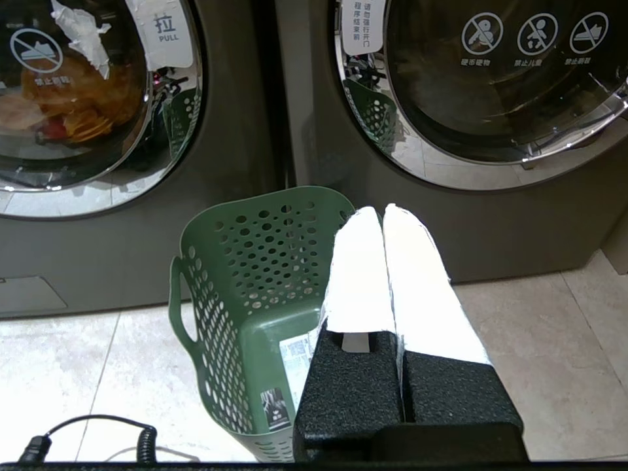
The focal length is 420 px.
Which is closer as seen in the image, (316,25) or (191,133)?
(316,25)

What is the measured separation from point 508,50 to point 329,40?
24.1cm

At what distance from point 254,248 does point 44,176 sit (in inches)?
13.27

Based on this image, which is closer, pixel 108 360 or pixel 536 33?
pixel 536 33

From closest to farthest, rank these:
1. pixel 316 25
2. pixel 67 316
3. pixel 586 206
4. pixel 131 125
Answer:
pixel 316 25 < pixel 131 125 < pixel 586 206 < pixel 67 316

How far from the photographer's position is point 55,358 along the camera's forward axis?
0.895m

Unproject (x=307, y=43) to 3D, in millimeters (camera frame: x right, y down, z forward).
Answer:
(-8, -246, 561)

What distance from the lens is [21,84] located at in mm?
589

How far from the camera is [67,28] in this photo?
54.9 cm

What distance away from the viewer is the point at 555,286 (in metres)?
0.947

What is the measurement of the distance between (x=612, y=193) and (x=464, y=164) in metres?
0.343

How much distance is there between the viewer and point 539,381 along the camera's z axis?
80.4 cm

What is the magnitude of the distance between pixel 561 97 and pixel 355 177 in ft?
1.094

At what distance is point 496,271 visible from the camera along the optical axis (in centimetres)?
92.5

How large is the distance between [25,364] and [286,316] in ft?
1.677

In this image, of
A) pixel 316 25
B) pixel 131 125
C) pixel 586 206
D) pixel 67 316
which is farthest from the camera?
pixel 67 316

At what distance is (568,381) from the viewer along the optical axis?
801mm

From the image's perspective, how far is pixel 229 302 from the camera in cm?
81.6

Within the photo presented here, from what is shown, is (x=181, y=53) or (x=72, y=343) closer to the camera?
(x=181, y=53)

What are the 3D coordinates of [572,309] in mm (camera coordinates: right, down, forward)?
(564, 162, 909)

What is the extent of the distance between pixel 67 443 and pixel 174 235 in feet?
1.298

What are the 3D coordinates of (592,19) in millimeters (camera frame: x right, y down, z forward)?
(363, -282, 543)

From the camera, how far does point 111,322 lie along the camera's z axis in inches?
37.19
